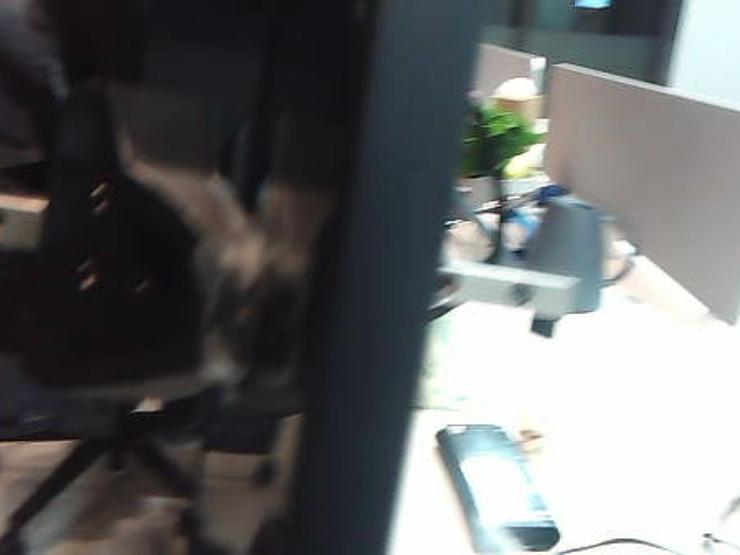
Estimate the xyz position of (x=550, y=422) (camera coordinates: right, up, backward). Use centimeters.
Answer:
(19.8, -15.8, -82.8)

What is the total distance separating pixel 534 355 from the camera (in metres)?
1.055

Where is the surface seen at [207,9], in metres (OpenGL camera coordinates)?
(-0.036, 0.060, -0.165)

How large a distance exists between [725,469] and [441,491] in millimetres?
313

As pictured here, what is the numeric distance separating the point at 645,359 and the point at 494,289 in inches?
38.05

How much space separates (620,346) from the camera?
111.3cm

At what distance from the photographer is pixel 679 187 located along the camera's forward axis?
51.59 inches

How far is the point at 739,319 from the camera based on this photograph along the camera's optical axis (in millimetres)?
1130

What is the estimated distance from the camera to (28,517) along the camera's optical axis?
5.821 ft

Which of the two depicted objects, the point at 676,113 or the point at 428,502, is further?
the point at 676,113

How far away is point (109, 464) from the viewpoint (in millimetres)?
2048

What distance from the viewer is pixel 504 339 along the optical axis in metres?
1.105

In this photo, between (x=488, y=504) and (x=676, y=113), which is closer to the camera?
(x=488, y=504)

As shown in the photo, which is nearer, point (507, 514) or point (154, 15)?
point (154, 15)

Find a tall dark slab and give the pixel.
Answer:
(398,240)

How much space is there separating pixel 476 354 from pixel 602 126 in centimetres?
99.2

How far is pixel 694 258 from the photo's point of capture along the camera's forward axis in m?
1.263

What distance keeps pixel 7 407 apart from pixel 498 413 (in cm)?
103.8
